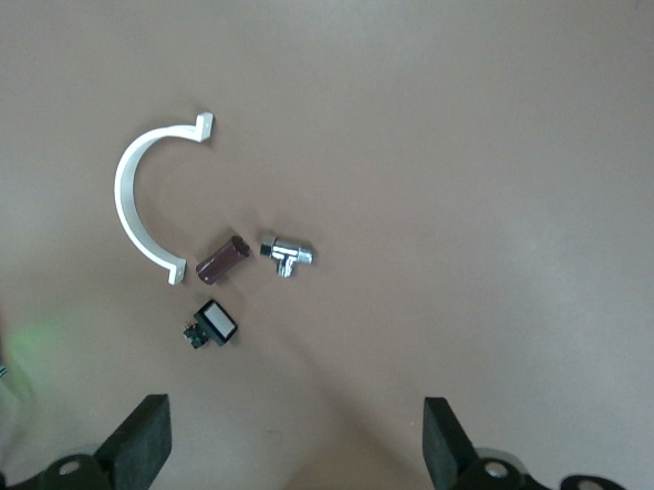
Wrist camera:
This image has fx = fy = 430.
pixel (283,196) / pixel (50,7) distance (cm) ... 31.5
camera depth of pixel (429,165) (cm) ... 43.9
lens-to-pixel (287,279) distance (cm) ... 50.2
distance pixel (571,82) to pixel (543,162) (cm) ... 7.4
real distance pixel (259,322) to pixel (429,165) (cm) ... 27.2
farther one between pixel (259,322) and pixel (571,82) ... pixel (259,322)
